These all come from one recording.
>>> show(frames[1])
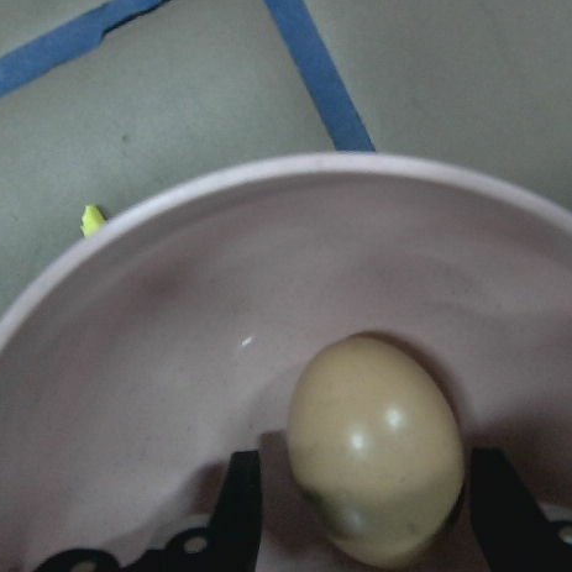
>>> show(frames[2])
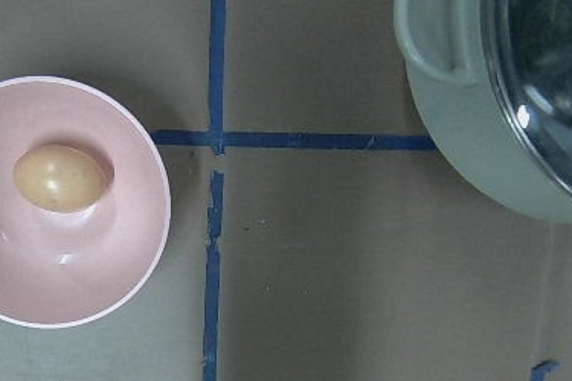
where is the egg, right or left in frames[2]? left
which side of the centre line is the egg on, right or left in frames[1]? right
